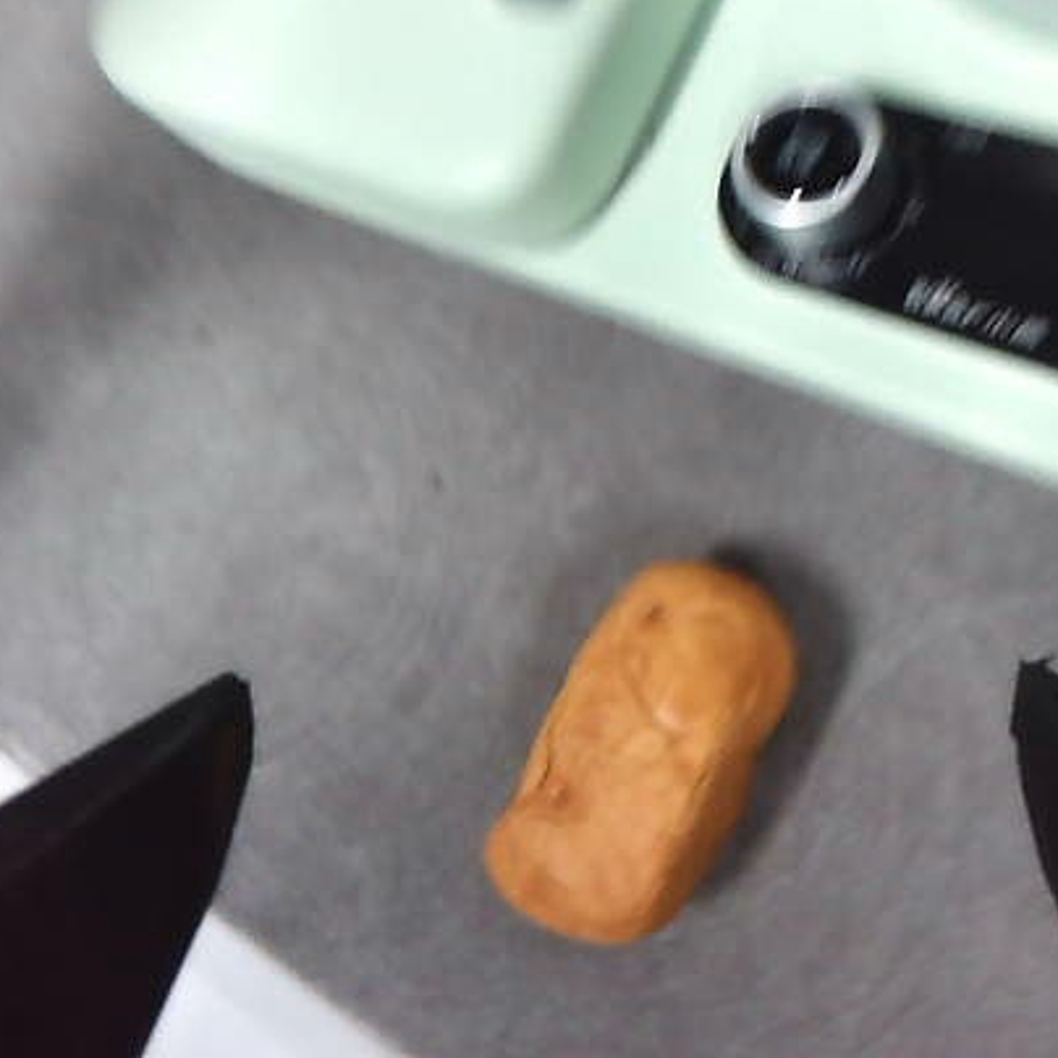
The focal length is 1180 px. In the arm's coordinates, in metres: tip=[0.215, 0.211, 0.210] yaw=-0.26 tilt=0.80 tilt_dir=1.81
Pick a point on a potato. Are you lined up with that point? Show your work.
Potato: at (648, 747)
Spot straight below the gripper: (969, 767)
Error right in the image ≈ -0.061 m
Error up in the image ≈ 0.003 m
Image right, in the arm's axes = (cos(yaw), sin(yaw)) = (cos(-0.26), sin(-0.26)) = (0.966, -0.257)
Image up, in the arm's axes = (-sin(yaw), cos(yaw)) = (0.257, 0.966)
Move = error right · image right + error up · image up = -0.061 · (0.966, -0.257) + 0.003 · (0.257, 0.966) = (-0.058, 0.019) m
Target = tip + move = (0.215, 0.211) + (-0.058, 0.019) = (0.157, 0.230) m
Length of the move = √((-0.058)² + 0.019²) = 0.061 m
Lined up (within 0.02 m)? 0.061 ≥ 0.02, so no
